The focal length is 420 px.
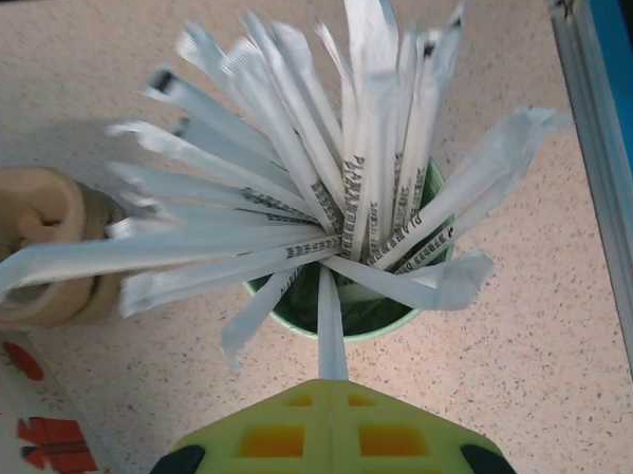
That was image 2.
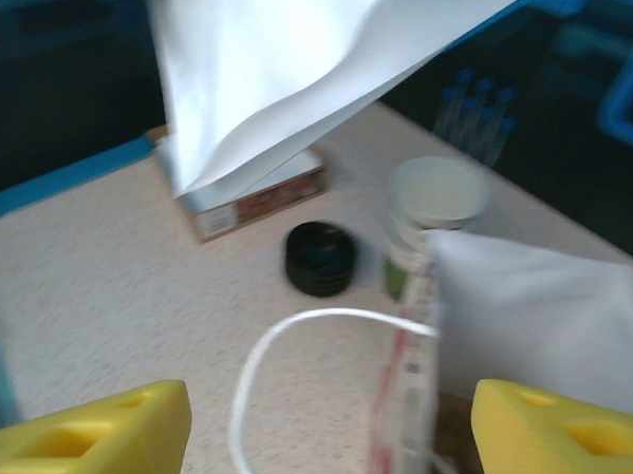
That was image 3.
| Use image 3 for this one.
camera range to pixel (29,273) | 537 mm |
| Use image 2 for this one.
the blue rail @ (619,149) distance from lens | 351 mm |
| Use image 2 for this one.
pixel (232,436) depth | 66 mm |
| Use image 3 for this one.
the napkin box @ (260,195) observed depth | 578 mm |
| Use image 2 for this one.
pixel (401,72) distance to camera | 154 mm |
